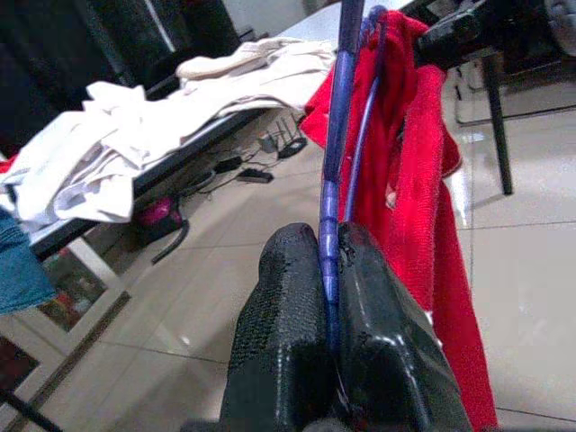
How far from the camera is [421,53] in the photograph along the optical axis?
0.241m

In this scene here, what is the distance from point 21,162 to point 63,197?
13.4 centimetres

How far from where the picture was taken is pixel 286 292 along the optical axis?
66mm

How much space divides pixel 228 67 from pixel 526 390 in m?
0.871

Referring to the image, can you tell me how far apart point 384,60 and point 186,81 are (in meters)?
0.695

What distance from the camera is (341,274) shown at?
7.3 centimetres

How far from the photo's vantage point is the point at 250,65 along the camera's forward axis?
2.246 ft

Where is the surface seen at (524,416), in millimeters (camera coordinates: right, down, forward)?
(449, 385, 698)

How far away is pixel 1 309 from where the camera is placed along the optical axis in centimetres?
43.4

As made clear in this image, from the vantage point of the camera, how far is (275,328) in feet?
0.197

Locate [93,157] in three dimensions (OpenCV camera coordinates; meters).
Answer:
(-0.285, -0.084, 0.524)

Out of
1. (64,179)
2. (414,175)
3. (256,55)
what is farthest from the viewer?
(256,55)

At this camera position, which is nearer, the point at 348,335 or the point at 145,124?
the point at 348,335

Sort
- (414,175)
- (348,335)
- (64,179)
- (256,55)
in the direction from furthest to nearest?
1. (256,55)
2. (64,179)
3. (414,175)
4. (348,335)

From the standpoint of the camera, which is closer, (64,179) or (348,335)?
(348,335)

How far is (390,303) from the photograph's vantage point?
0.062 metres

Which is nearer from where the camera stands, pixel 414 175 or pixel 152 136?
pixel 414 175

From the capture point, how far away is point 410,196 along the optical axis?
16.8 centimetres

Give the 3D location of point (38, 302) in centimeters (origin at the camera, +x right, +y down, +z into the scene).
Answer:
(-31.9, 10.9, 45.8)

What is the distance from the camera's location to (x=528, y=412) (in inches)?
27.54

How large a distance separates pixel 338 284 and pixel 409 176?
0.117 metres

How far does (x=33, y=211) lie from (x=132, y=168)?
144 mm

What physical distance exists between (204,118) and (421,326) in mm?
562
